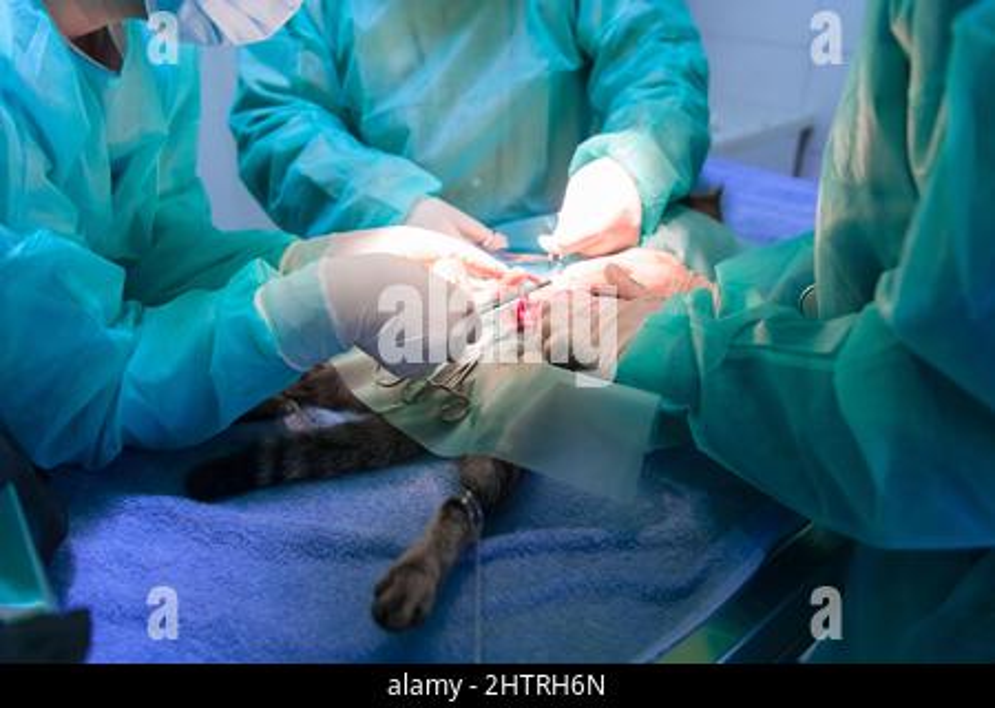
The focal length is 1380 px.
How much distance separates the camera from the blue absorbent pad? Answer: 0.987 metres
